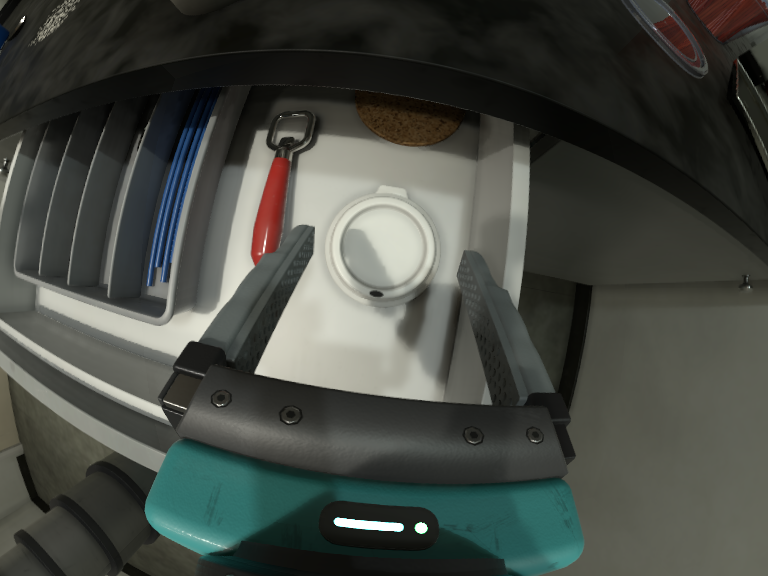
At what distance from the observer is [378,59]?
104 mm

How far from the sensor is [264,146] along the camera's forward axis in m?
0.236

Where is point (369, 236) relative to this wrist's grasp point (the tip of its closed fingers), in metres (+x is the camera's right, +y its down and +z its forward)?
(-0.013, -0.018, 0.061)

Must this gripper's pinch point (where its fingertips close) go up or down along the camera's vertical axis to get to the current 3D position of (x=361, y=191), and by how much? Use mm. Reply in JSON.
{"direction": "up", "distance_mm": 57}

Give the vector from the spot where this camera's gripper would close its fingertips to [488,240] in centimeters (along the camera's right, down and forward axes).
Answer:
(6.9, -1.2, 3.3)

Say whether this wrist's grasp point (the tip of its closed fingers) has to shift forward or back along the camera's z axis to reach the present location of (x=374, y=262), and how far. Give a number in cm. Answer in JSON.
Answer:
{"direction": "forward", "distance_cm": 6.1}

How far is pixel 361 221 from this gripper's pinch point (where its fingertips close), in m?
0.070

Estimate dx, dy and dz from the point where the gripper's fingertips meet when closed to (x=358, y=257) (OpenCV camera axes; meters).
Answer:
(-0.021, -0.002, 0.060)

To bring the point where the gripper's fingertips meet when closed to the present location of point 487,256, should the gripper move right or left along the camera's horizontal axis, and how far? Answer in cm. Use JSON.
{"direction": "right", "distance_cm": 6.7}

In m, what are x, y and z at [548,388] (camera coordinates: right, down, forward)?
(0.051, 0.031, 0.083)

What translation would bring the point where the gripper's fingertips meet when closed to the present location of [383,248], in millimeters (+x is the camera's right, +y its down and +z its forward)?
(-3, -9, 61)

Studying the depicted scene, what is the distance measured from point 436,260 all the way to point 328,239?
8.4 cm

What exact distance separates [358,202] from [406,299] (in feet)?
0.272

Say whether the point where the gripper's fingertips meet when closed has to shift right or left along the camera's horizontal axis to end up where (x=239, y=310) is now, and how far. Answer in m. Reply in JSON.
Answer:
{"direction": "left", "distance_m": 0.049}

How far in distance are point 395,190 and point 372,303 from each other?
0.090 metres

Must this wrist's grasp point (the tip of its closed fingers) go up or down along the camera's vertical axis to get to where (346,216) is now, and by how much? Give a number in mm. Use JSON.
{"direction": "up", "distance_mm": 32}

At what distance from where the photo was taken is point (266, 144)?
0.231 meters

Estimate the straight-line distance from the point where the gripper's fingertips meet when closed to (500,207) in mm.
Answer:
81

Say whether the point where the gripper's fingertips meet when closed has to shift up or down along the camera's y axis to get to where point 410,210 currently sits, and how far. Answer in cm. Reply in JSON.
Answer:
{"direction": "up", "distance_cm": 3.7}

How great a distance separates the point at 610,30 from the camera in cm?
10.9
